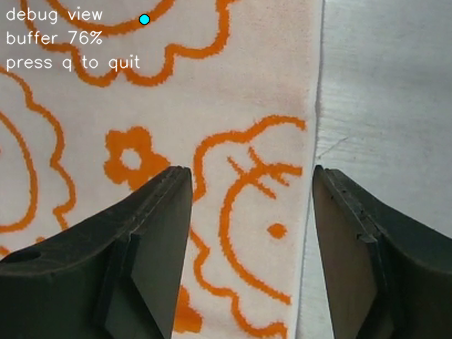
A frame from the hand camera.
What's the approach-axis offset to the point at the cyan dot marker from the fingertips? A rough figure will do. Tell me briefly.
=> Looks like 12 cm.
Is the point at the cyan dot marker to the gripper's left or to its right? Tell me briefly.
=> Going by the photo, left.
